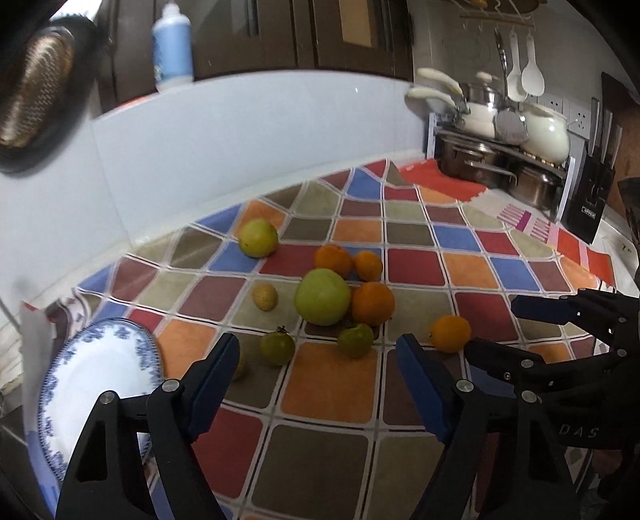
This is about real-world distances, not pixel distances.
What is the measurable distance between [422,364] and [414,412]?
0.10 m

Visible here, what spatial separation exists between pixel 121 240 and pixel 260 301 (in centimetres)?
25.2

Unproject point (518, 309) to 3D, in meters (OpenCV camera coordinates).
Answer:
(0.159, 0.029, 0.145)

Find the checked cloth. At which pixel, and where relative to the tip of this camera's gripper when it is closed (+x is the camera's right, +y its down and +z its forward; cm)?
(327,383), offset (0.8, 5.1, 4.5)

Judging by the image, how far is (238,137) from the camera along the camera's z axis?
317 millimetres

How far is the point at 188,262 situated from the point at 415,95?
1.923ft

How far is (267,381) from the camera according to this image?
18.0 centimetres

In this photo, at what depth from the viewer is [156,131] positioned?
0.24 meters

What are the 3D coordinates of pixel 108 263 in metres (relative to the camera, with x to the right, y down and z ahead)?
(-0.301, -0.013, 0.259)

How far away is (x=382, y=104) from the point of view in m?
0.43

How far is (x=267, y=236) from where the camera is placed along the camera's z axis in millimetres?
292

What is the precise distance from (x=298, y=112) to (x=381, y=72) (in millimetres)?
320

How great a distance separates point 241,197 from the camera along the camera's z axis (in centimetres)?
36.1

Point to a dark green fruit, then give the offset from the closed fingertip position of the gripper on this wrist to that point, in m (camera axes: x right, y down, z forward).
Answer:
(276, 347), offset (-0.032, 0.024, 0.052)

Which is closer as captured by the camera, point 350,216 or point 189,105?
point 189,105

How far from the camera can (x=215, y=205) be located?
344mm

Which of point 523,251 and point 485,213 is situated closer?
point 523,251

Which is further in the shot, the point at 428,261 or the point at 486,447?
the point at 428,261

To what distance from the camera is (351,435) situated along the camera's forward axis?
141 mm
